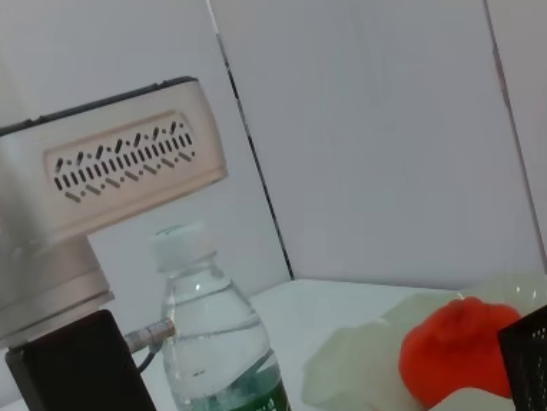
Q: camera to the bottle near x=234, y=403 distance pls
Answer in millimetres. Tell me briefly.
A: 450 millimetres, roughly.
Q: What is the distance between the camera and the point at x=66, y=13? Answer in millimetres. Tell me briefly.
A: Roughly 945 millimetres from the viewpoint.
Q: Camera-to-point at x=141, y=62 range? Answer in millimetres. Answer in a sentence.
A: It's roughly 985 millimetres from the lens.
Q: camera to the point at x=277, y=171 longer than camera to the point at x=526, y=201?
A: Yes.
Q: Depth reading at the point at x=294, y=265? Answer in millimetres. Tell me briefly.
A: Looks like 1062 millimetres.
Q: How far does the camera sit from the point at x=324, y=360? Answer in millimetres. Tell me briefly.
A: Close to 573 millimetres.
